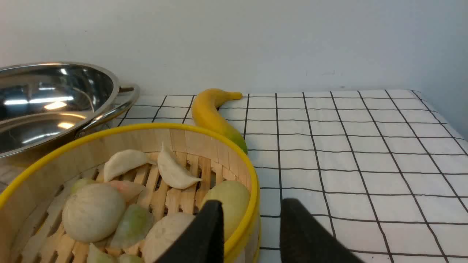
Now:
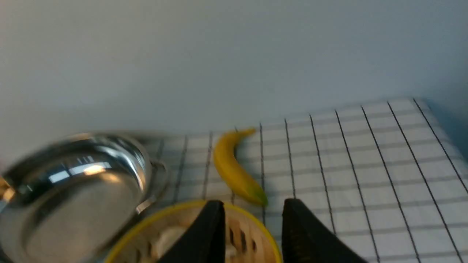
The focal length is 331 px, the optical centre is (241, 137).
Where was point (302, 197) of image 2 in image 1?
[287, 154]
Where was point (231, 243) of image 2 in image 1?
[196, 176]
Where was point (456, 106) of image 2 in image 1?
[456, 113]
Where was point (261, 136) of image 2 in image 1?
[248, 101]
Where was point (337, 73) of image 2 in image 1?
[338, 45]
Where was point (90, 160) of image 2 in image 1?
[54, 92]
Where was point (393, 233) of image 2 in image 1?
[391, 194]
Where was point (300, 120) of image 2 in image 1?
[292, 94]
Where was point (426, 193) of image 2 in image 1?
[431, 165]
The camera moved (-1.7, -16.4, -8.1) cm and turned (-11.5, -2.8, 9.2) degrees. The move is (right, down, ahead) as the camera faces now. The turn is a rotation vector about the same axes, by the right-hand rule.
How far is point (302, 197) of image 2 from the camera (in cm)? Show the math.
Same point in image 1: (287, 154)
Lens distortion: small
Without the rotation = (287, 154) rotated by (11.5, 2.8, -9.2) degrees = (301, 78)
Shift in y = 78 - 197 = -119 px
Pixels from centre = 78 - 137 = -59 px
Depth = (focal length * move down - pixels from centre * move ahead) / shift = (331 * (-16.4) - (-59) * (-8.1)) / (-119) = (-5428.4 - 477.9) / (-119) = -5906.3 / (-119) = 49.6 cm
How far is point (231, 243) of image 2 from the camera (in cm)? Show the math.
Same point in image 1: (196, 176)
Lens distortion: small
Without the rotation = (196, 176) rotated by (11.5, 2.8, -9.2) degrees = (214, 115)
Shift in y = 115 - 243 = -128 px
Pixels from centre = 115 - 137 = -22 px
Depth = (focal length * move down - pixels from centre * move ahead) / shift = (331 * (-16.4) - (-22) * (-8.1)) / (-128) = (-5428.4 - 178.2) / (-128) = -5606.6 / (-128) = 43.8 cm
